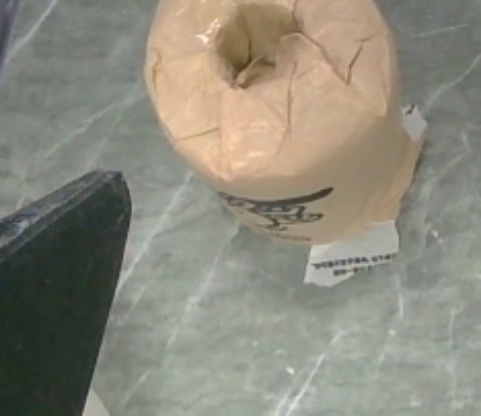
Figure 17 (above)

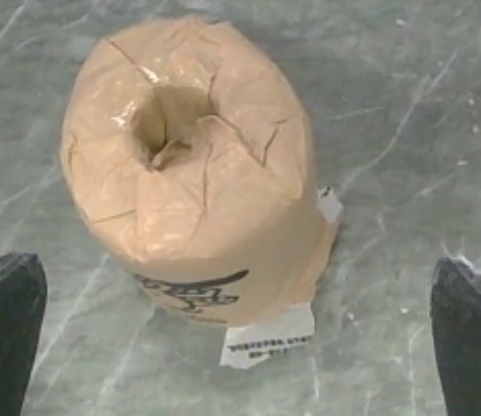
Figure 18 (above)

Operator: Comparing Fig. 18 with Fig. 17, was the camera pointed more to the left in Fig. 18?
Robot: no
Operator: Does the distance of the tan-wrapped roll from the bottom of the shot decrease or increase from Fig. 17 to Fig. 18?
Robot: decrease
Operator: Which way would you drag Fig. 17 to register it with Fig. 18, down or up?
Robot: down
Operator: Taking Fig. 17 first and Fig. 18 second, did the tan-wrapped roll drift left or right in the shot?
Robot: left
